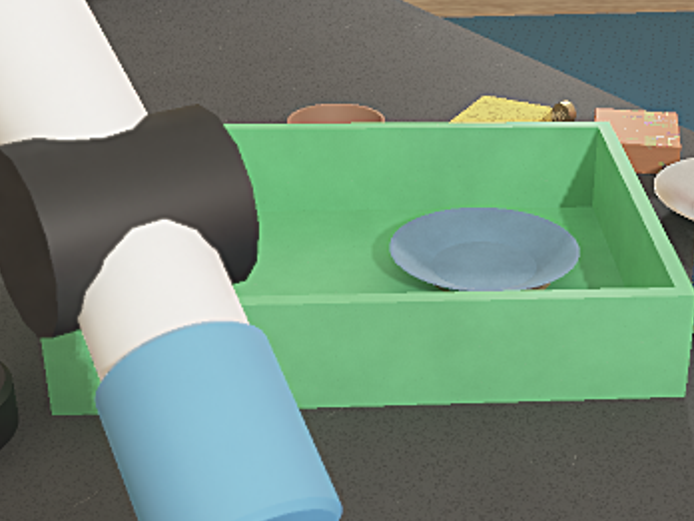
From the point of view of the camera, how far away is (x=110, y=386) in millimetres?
470

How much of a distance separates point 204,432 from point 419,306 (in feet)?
1.210

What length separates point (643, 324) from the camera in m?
0.811

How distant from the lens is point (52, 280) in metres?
0.484

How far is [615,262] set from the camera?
3.280ft

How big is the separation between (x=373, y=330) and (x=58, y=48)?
34.6cm

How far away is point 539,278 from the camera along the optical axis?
3.111 ft

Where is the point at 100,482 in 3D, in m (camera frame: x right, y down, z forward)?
(-0.140, 0.127, 0.774)

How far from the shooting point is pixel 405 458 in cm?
78.5

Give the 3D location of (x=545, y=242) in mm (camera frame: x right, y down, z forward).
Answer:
(152, -14, 998)

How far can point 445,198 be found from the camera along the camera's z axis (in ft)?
3.569

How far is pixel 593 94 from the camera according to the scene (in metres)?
1.344
